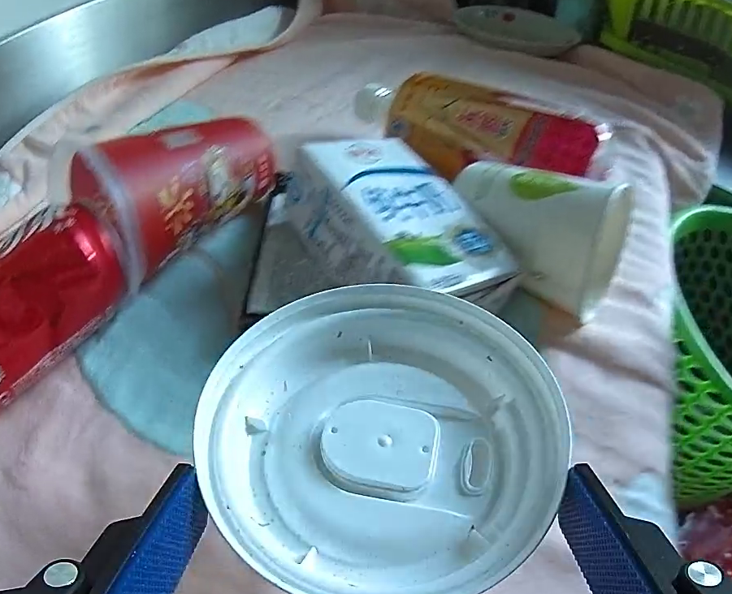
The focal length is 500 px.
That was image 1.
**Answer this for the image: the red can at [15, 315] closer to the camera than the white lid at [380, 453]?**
no

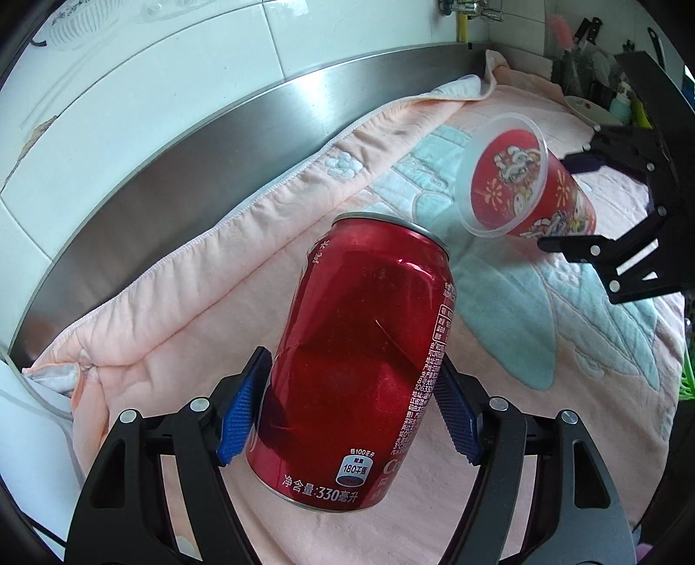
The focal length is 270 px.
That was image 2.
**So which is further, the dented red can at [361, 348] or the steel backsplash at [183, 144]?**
the steel backsplash

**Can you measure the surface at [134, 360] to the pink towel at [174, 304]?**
approx. 6.7 cm

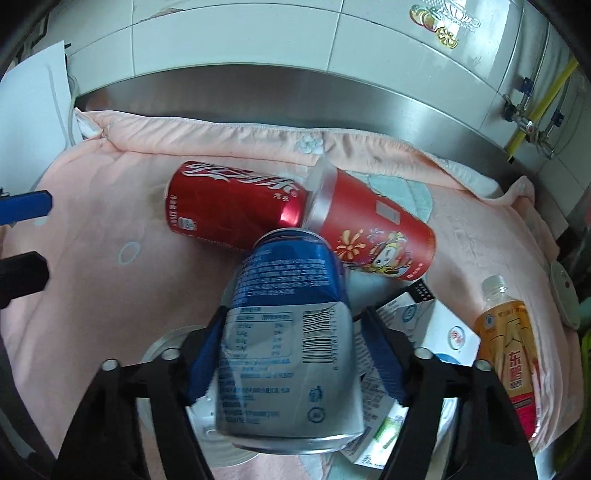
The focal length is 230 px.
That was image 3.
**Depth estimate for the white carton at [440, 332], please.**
approx. 10.9 cm

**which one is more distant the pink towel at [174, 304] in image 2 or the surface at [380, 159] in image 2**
the surface at [380, 159] in image 2

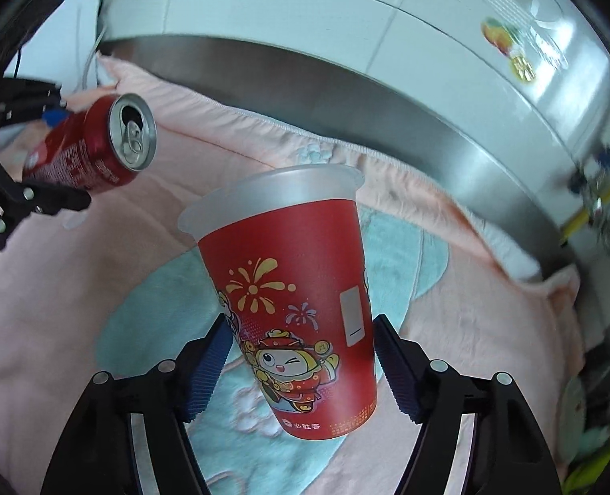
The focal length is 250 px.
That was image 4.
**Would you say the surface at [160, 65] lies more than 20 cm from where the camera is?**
yes

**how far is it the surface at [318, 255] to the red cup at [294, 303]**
approx. 1.9 cm

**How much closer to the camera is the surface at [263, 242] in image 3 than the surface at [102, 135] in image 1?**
24.1 cm

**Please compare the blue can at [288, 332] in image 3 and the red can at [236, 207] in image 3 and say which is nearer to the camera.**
the blue can

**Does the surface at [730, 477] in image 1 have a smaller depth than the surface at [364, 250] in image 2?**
no

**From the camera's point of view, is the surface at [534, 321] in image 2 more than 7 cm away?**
yes

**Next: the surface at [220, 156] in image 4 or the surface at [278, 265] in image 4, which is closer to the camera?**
the surface at [278, 265] in image 4

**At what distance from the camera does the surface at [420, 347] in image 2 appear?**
approx. 8.2 cm

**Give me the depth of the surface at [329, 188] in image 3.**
approx. 13.5 cm

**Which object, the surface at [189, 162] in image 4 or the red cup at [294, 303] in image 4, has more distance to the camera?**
the surface at [189, 162] in image 4

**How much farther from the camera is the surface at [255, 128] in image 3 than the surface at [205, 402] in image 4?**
21.9 cm

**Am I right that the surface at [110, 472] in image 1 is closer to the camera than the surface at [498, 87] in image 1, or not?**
yes

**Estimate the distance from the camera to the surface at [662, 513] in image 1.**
approx. 17.3 cm

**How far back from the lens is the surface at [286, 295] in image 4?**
approx. 8.2 cm

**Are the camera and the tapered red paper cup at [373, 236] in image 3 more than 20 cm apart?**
no

